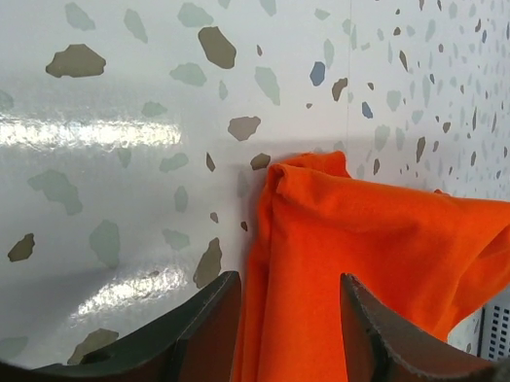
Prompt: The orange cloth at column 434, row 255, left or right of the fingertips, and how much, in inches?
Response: 3.1 inches to the right.

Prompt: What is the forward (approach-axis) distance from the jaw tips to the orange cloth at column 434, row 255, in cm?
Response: Roughly 4.3 centimetres ahead of the tips.

